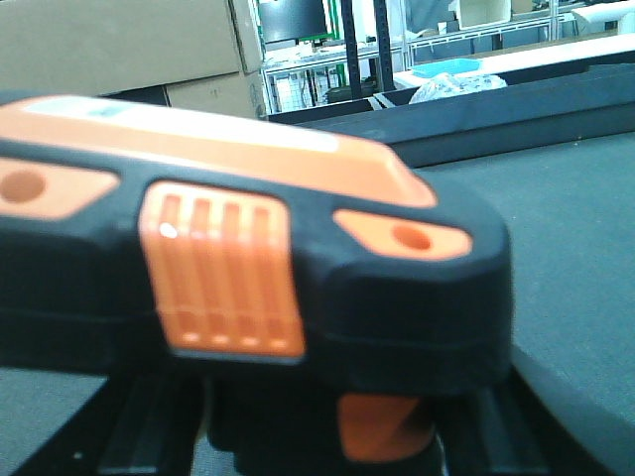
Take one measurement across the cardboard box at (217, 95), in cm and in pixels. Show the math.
Physical span ~ 14.5 cm
Endpoints: (168, 95), (263, 95)
Span in the image = 263 - 168 = 95 px
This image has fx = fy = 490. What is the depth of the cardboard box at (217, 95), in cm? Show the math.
Distance from the camera = focal length * physical span / span in the image = 490 * 14.5 / 95 = 74.8 cm
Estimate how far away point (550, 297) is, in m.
0.346
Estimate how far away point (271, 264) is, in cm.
6.3
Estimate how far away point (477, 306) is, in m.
0.066
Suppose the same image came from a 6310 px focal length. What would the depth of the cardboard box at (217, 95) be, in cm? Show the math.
Distance from the camera = focal length * physical span / span in the image = 6310 * 14.5 / 95 = 963.1 cm
